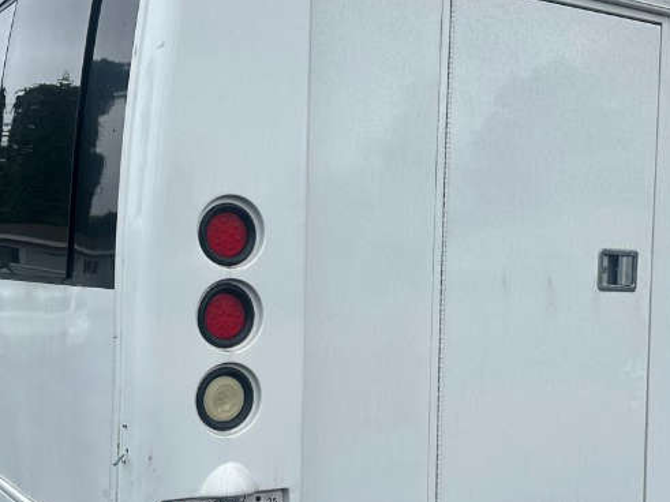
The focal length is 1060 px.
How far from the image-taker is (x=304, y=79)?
2.55 m

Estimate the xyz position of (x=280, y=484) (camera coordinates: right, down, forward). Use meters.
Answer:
(-0.13, 0.55, 2.47)

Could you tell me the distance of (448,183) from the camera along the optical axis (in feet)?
9.49

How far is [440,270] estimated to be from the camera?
9.43ft

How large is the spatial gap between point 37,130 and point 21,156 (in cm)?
16

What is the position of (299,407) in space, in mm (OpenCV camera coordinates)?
(-85, 373, 2507)

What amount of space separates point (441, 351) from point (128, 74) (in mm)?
1106

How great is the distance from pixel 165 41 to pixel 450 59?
86 cm

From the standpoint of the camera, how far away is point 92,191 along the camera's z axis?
264 centimetres

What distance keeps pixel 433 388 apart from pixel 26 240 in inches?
50.5

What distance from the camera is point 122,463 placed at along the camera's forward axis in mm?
2357

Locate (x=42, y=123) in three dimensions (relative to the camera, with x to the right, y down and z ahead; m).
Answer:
(-0.86, -0.38, 3.11)

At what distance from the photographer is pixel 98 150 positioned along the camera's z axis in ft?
8.66

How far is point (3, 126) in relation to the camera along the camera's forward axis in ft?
11.6

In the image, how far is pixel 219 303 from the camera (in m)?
2.41

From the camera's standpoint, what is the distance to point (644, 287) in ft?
10.9
